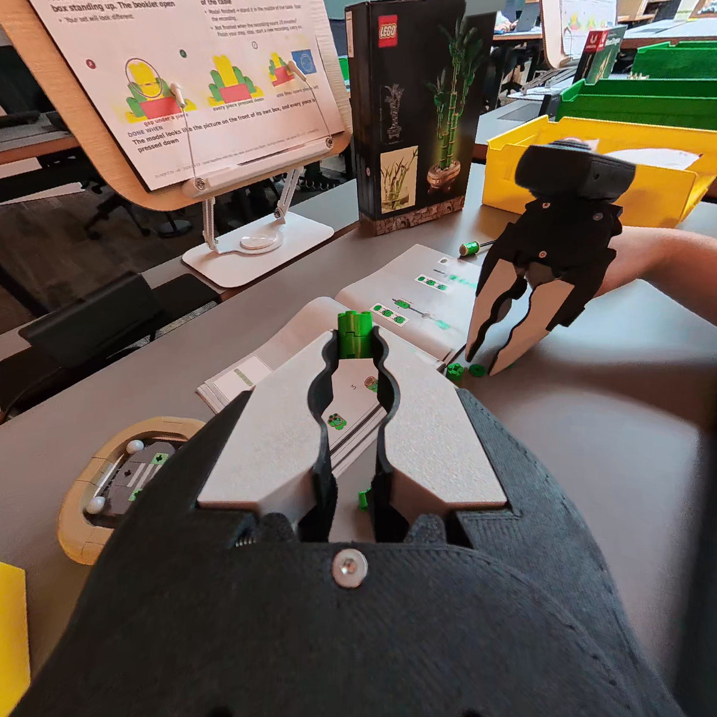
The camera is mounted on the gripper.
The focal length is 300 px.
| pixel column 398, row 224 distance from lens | 520 mm |
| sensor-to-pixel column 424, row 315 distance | 368 mm |
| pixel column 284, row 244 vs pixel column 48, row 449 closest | Pixel column 48, row 449 |
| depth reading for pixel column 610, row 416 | 267 mm |
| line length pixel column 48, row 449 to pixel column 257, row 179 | 367 mm |
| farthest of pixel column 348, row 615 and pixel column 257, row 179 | Pixel column 257, row 179 |
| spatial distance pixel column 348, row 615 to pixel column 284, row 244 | 536 mm |
